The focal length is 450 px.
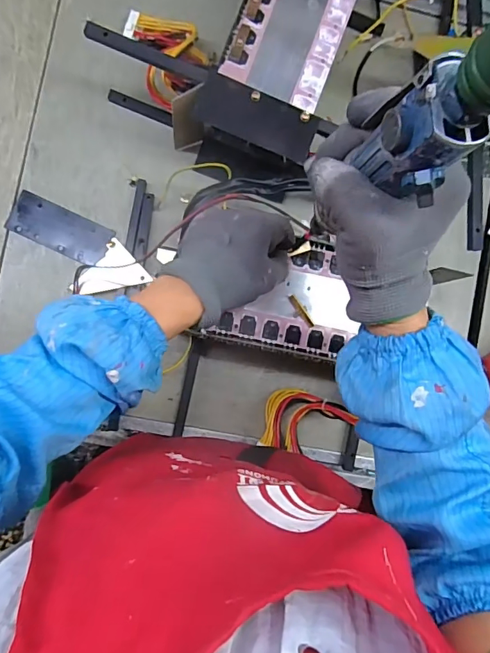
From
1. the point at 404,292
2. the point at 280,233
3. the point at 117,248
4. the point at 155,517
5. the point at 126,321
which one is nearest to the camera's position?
the point at 155,517

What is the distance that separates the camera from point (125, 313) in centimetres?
33.8

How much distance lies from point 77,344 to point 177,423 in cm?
27.0

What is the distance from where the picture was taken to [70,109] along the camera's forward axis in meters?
0.558

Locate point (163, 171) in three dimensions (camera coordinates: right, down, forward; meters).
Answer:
(-0.101, -0.193, 0.565)

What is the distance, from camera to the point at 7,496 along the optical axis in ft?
0.929

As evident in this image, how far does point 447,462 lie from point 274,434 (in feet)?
0.932

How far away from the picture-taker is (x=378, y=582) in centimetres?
16.6

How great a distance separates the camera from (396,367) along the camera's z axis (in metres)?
0.282

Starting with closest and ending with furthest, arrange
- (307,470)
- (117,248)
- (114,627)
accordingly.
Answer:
(114,627) < (307,470) < (117,248)

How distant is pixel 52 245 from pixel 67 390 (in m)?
0.301

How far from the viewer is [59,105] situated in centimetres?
55.7

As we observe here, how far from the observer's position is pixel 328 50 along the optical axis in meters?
0.472

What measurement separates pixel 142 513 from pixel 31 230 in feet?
1.415

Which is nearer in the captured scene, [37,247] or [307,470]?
[307,470]

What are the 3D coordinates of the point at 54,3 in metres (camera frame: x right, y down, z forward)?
(-0.236, -0.400, 0.561)

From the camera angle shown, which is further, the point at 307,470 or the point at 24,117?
the point at 24,117

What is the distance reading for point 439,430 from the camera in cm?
27.0

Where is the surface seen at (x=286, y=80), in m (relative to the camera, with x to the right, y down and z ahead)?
(0.043, -0.254, 0.469)

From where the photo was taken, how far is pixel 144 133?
0.563 m

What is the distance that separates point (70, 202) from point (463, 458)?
501 millimetres

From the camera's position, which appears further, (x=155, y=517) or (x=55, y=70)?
(x=55, y=70)

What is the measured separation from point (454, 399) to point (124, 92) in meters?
0.515
